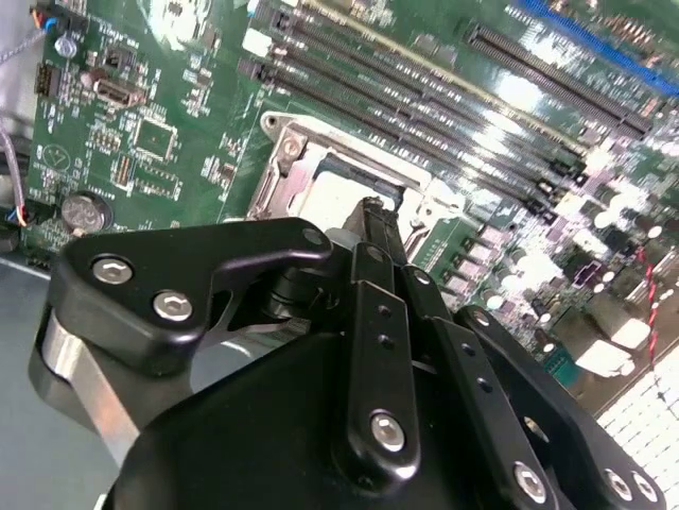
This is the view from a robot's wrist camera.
Can you tell how far point (160, 342) is from the camera?
1: 0.14 meters 2: 0.07 meters 3: 0.03 meters
2
What's farther from the viewpoint: point (665, 104) or point (657, 489)?
1: point (657, 489) 2: point (665, 104)
2
Which is closer: point (152, 304), point (449, 287)?
1: point (449, 287) 2: point (152, 304)
2
Next, the distance between point (657, 489) and point (152, 304).
1: 0.05 meters 2: 0.21 meters 3: 0.10 meters 4: 0.44 meters
3
depth of point (582, 122)
1: 0.30 meters 2: 0.11 meters 3: 0.07 meters 4: 0.18 meters
4
distance camera point (588, 476)
1: 0.20 meters 2: 0.13 meters 3: 0.08 meters 4: 0.32 meters
3
